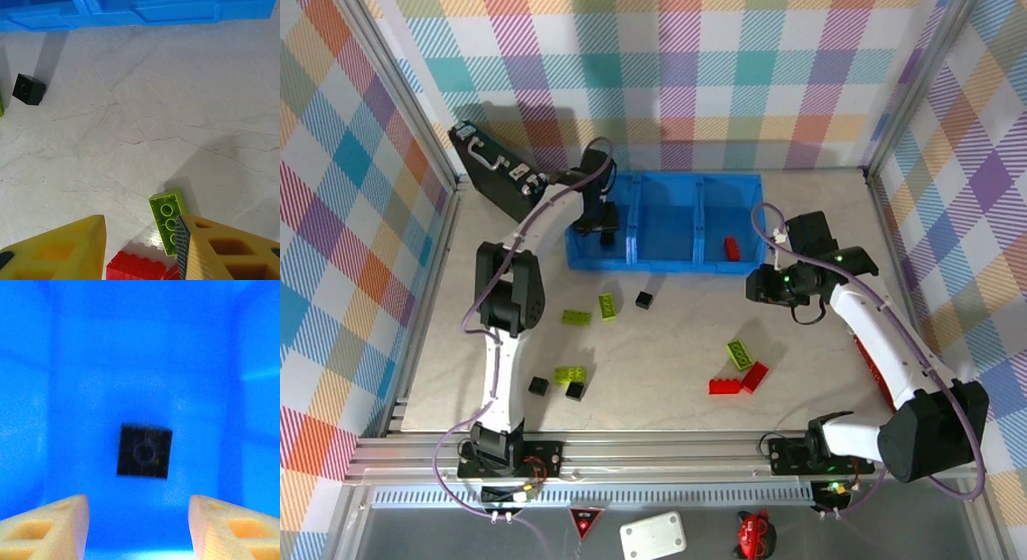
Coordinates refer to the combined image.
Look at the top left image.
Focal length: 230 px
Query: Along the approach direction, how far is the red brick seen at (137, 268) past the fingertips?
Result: 10.1 centimetres in the pointing direction.
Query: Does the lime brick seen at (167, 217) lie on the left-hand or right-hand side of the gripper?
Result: Right for the lime brick seen at (167, 217).
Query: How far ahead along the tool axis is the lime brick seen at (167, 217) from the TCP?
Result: Around 11.6 centimetres to go.
